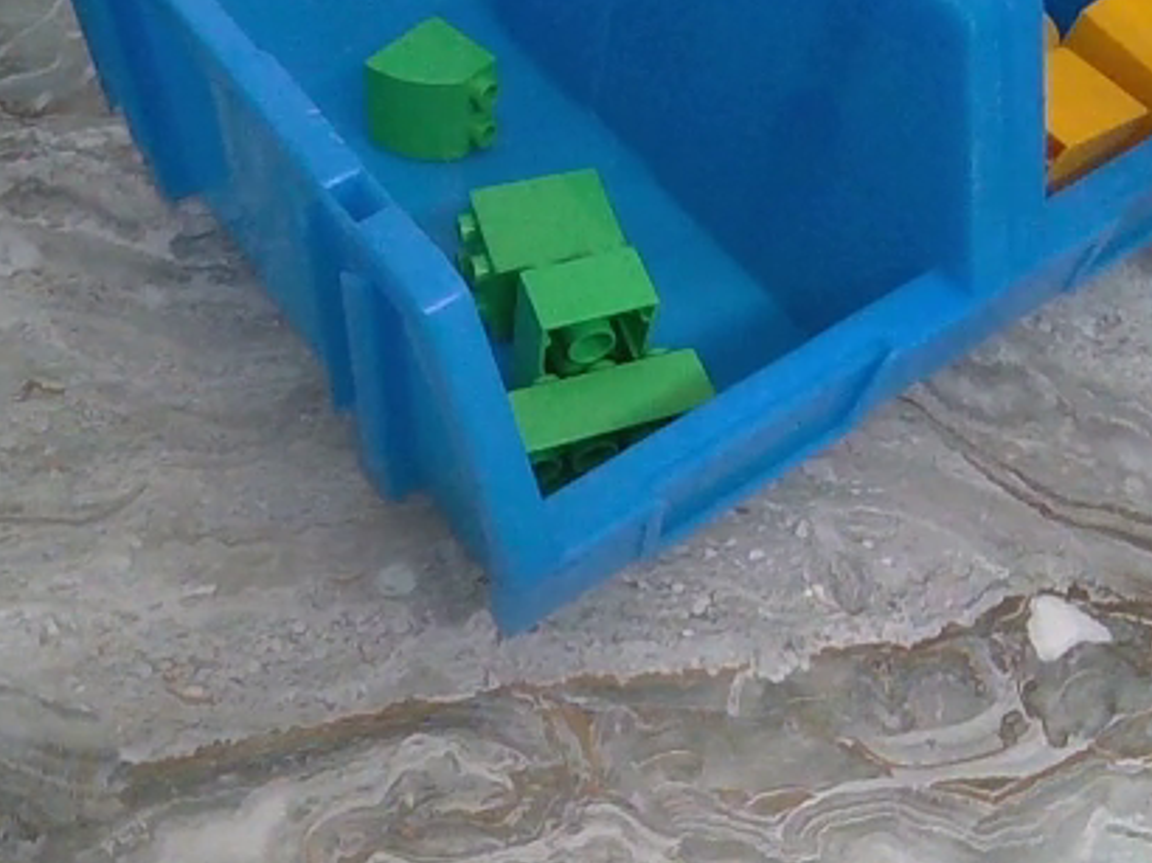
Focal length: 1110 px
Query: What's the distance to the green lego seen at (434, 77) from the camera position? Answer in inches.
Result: roughly 13.4 inches
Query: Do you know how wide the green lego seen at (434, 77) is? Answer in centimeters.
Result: roughly 4.2 centimeters
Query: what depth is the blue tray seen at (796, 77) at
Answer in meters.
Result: roughly 0.293 meters
